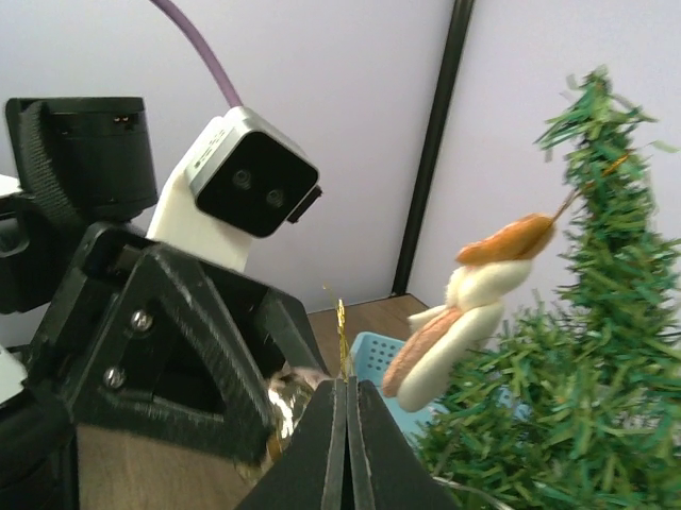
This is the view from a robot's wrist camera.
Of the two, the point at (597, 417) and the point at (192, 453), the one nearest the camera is the point at (597, 417).
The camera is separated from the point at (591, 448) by 153 millimetres.
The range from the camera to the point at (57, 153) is 195 millimetres.
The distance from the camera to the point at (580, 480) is 151 millimetres.
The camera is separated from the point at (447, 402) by 208 millimetres.
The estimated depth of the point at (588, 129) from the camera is 147 millimetres.
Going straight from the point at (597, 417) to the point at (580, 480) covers 24 millimetres.
